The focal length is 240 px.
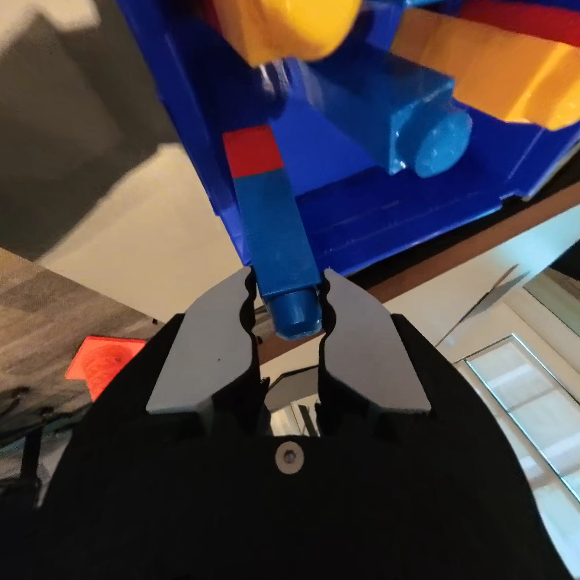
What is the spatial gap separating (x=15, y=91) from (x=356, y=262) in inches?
9.79

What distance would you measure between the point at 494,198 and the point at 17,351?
182.2 cm

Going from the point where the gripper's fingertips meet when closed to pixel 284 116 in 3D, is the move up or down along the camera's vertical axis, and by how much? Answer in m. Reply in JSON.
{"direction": "up", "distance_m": 0.131}

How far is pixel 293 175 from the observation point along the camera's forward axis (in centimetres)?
24.3

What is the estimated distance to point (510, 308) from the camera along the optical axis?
10.919 ft

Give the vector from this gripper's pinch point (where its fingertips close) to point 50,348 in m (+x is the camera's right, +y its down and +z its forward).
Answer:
(-1.223, 0.309, 1.102)

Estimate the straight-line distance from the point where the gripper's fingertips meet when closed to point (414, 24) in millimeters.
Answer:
193

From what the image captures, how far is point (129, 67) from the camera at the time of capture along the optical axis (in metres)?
0.146

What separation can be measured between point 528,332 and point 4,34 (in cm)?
451.8

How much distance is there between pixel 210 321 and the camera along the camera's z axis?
0.289 ft

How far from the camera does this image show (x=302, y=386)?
59.5cm

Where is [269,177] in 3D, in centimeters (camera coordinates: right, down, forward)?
(-1.2, -6.4, 13.8)

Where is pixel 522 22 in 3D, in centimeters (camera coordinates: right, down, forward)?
(14.6, -16.9, 15.4)

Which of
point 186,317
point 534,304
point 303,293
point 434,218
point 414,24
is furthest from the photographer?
point 534,304

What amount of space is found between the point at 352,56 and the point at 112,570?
0.209 meters

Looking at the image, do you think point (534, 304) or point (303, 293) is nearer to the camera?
point (303, 293)

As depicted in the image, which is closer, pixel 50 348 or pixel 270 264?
pixel 270 264

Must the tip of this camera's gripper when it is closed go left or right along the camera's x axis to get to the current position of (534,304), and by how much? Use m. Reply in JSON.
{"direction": "right", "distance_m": 3.104}

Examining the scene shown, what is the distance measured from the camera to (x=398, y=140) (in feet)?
0.384

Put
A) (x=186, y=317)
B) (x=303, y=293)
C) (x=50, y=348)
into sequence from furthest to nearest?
(x=50, y=348), (x=303, y=293), (x=186, y=317)

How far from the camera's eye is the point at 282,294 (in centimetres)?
11.8

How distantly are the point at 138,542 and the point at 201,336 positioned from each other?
50 mm

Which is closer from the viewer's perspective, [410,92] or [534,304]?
[410,92]

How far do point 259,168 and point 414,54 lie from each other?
14.4 cm

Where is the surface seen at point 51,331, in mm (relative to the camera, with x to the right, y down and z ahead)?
(-1132, 196, 1155)

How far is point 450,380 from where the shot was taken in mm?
68

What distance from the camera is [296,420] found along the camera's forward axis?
3.121 m
